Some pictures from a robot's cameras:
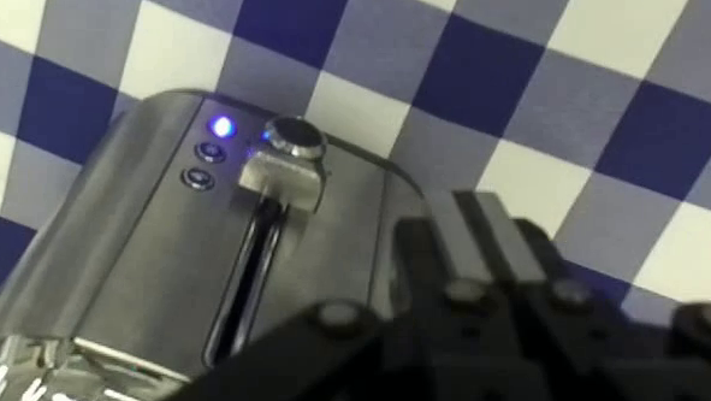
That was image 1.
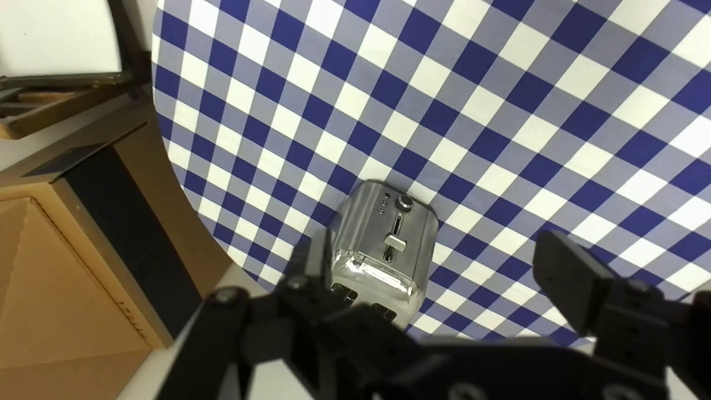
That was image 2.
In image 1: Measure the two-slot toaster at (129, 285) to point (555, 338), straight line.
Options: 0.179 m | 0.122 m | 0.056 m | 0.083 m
0.179 m
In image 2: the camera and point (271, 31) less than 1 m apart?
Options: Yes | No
Yes
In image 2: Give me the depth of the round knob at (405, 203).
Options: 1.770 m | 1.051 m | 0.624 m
0.624 m
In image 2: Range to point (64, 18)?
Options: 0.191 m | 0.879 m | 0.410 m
0.879 m
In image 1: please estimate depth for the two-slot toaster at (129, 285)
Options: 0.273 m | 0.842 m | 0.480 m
0.273 m
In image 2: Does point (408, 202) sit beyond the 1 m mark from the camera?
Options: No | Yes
No
